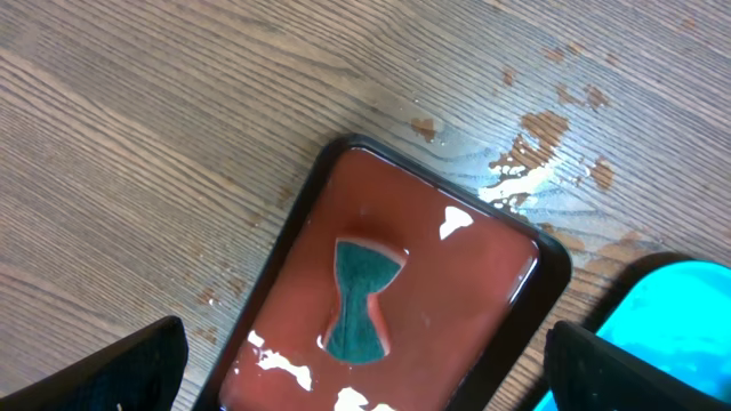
- Distance the end effector must still advance to come level with the sponge located at (x=369, y=263)? [cm] Round it.
- Looking down the gripper's axis, the fingertips are behind the sponge located at (x=369, y=263) by 15 centimeters.
